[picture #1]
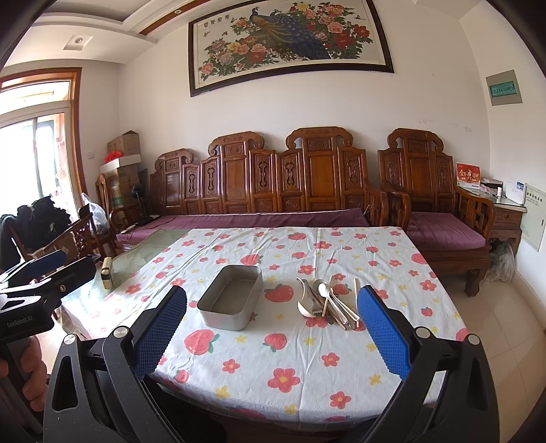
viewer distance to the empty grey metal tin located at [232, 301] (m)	0.55
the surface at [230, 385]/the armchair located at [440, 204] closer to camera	surface at [230, 385]
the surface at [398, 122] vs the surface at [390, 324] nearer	surface at [390, 324]
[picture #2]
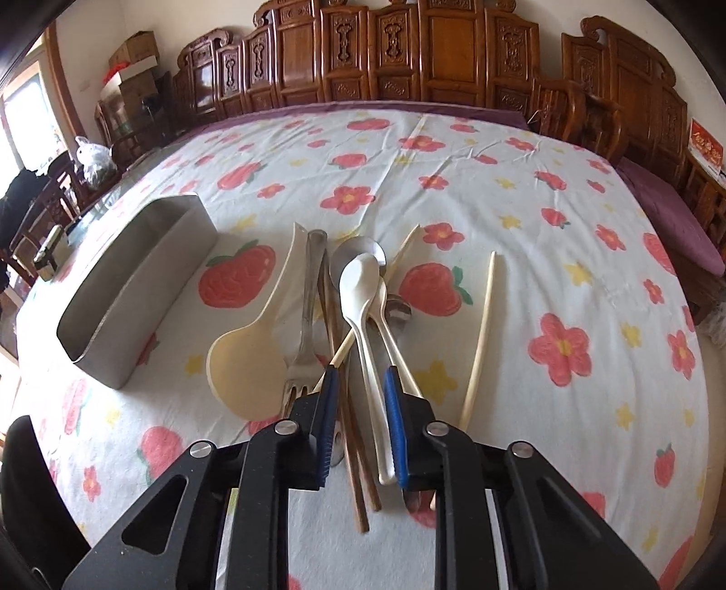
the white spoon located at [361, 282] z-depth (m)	0.18
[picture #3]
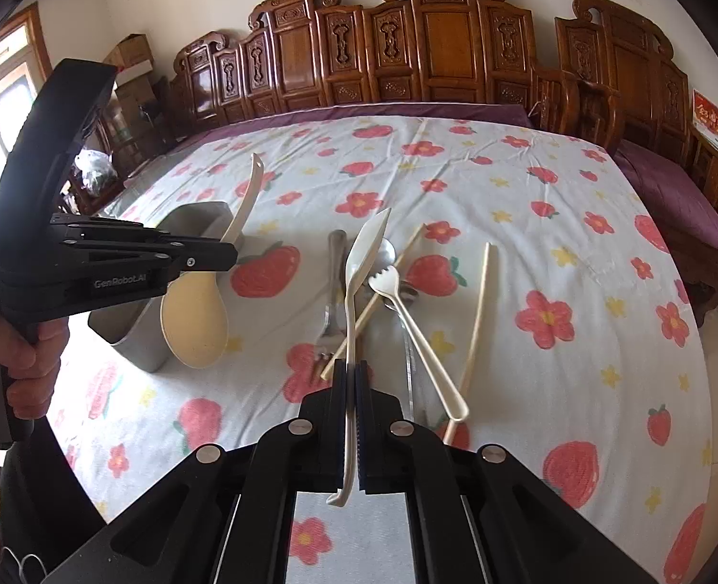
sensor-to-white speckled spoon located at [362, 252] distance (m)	0.15
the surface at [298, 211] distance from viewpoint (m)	0.36
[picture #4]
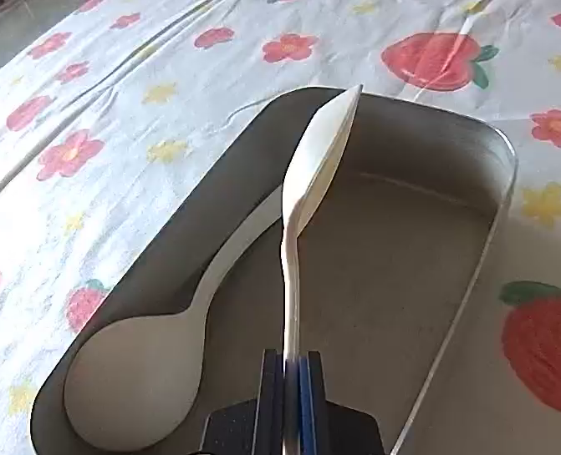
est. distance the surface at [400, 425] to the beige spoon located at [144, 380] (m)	0.10
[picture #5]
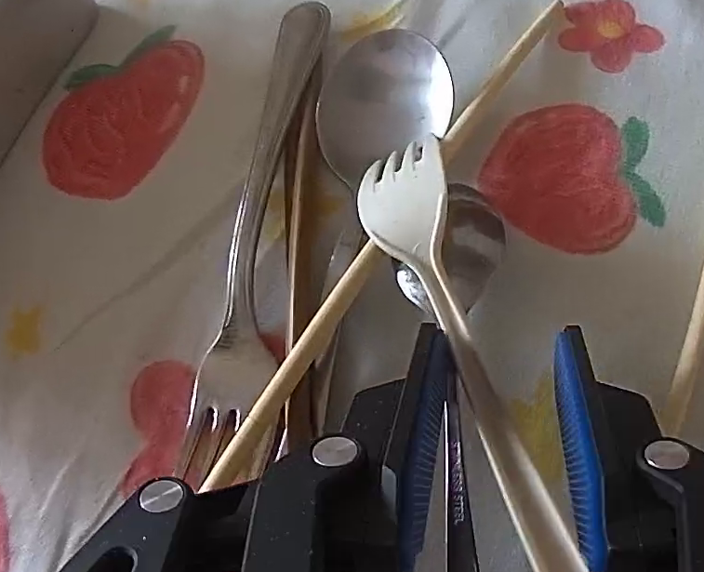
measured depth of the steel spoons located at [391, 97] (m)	0.16
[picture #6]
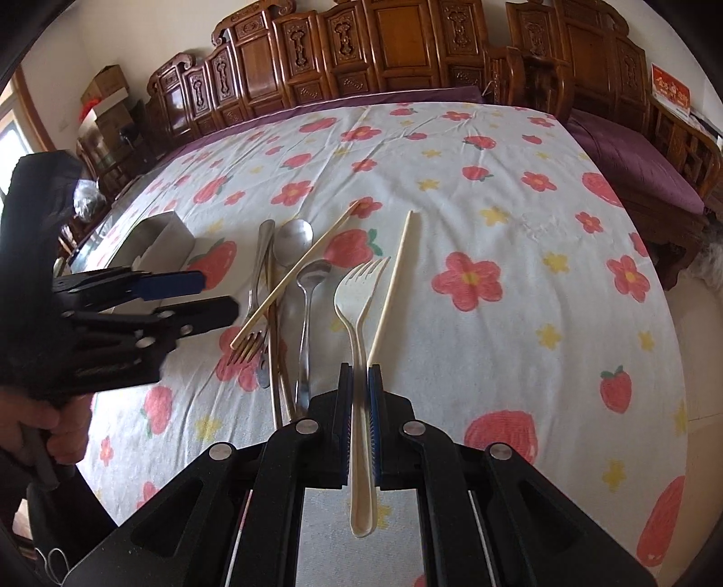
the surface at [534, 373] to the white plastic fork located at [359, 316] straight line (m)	0.12
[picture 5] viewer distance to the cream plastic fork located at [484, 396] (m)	0.12
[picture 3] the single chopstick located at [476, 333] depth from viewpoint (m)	0.21
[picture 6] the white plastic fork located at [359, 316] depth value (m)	0.14
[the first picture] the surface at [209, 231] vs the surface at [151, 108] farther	surface at [151, 108]
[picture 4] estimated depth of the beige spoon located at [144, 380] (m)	0.19
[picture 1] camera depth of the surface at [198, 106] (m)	1.65
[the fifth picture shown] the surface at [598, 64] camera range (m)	0.16
